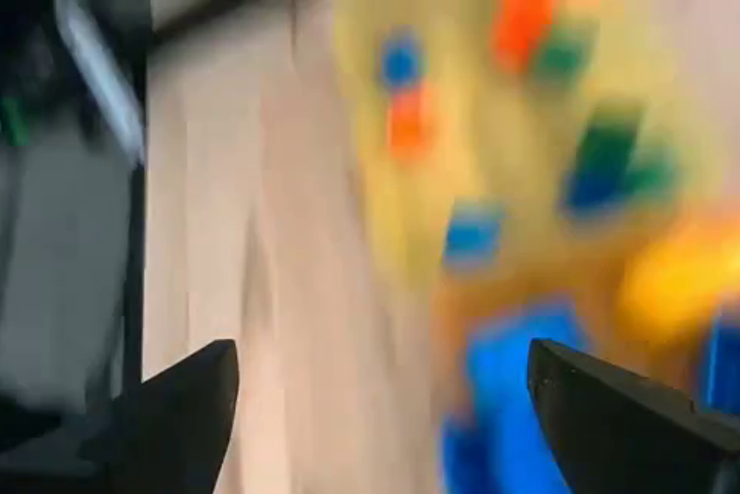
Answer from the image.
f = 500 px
wrist camera vertical offset from the gripper's centerline to the small blue block at (401,47)

up 9.1 cm

How far left/right must the TCP travel to sit in line with the small blue block at (401,47)?

right 4.1 cm

Forward distance along the approach axis, fingertips to the small blue block at (401,47)?

38.5 cm

